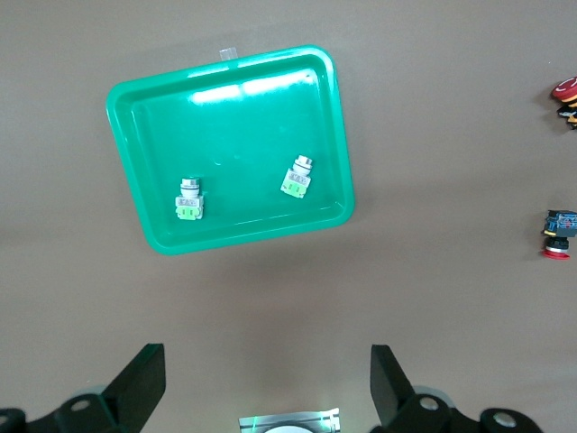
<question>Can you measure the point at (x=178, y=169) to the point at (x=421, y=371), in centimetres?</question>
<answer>56.6 centimetres</answer>
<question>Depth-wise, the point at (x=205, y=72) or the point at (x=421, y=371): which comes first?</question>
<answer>The point at (x=205, y=72)</answer>
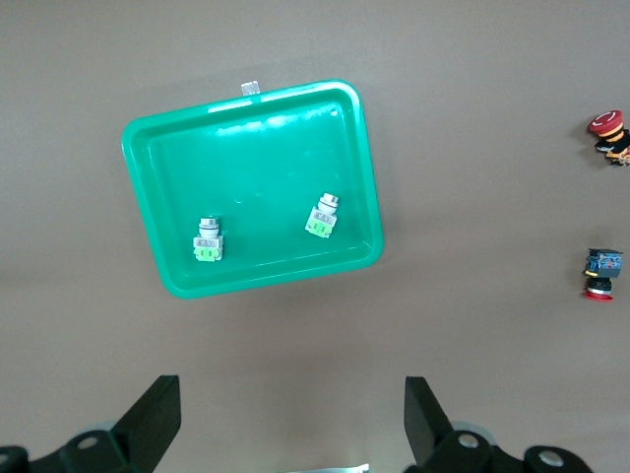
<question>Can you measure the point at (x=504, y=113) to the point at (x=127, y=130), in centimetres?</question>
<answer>52.2 centimetres</answer>
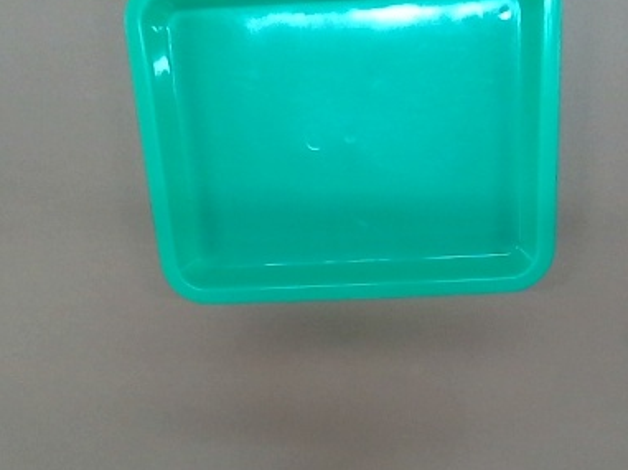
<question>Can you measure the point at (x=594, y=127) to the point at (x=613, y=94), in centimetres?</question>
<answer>3.0 centimetres</answer>
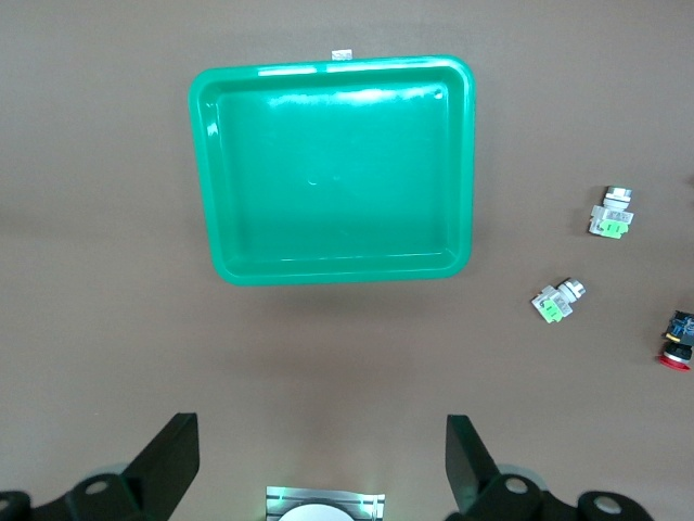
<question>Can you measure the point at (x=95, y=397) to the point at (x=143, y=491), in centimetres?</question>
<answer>64.4 centimetres</answer>
